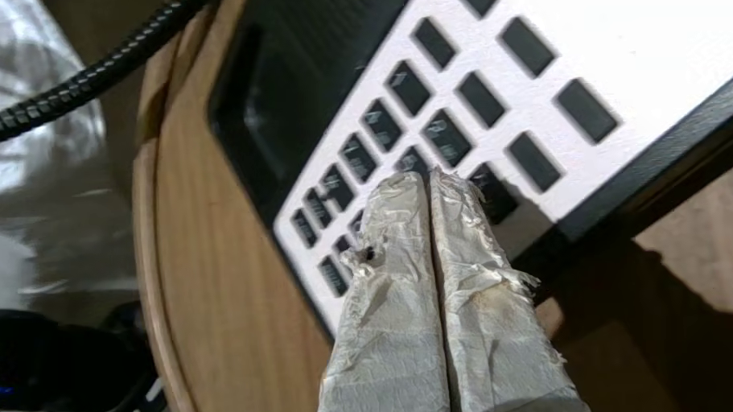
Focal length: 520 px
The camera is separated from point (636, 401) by 0.16m.
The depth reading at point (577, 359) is 0.17m.
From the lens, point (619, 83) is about 0.11m away.
